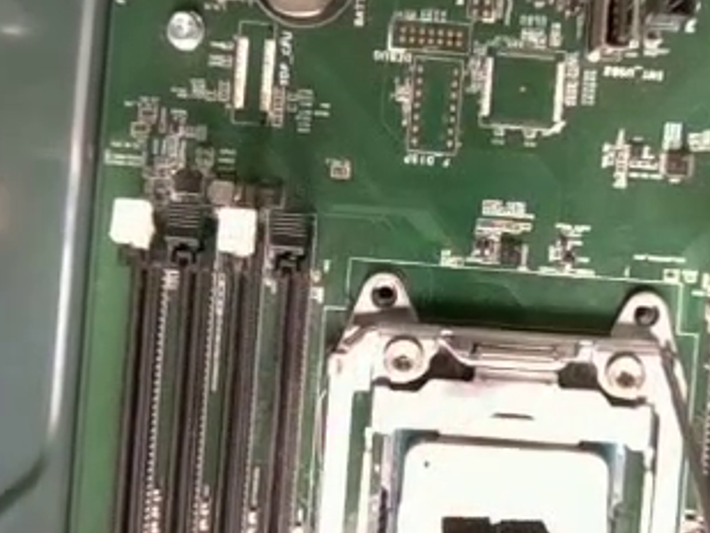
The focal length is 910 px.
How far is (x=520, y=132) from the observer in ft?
0.62

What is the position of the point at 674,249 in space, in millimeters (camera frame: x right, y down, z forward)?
(68, -4, 191)

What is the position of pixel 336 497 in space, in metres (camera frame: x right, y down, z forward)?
(-0.003, 0.048, 0.198)

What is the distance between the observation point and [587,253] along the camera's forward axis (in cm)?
19.2

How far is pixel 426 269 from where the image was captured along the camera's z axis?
194 millimetres

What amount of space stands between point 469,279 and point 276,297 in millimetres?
41

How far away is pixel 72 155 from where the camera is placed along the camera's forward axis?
7.45 inches

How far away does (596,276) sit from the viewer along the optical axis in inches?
7.56

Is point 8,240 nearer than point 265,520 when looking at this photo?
Yes

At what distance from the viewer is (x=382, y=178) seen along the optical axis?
0.19 meters

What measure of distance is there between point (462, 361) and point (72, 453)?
0.09m

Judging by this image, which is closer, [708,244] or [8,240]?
[8,240]

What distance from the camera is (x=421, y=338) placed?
0.19m

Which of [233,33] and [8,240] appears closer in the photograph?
[8,240]

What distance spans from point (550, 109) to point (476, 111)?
0.02 m

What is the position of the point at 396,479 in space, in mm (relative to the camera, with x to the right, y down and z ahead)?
(9, 44, 195)

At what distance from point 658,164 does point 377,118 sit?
0.199 ft

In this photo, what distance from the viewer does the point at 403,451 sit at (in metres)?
0.19

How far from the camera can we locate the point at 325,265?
0.639 ft

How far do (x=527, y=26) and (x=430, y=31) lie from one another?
2.1 centimetres

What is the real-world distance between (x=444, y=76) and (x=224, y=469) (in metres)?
0.09
